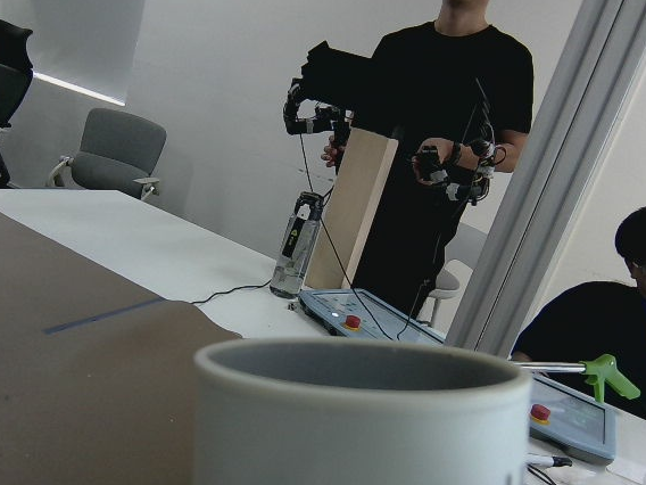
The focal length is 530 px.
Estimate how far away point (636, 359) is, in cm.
126.4
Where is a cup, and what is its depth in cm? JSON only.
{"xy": [332, 438], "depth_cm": 11.1}
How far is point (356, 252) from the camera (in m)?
1.280
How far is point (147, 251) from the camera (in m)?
1.215
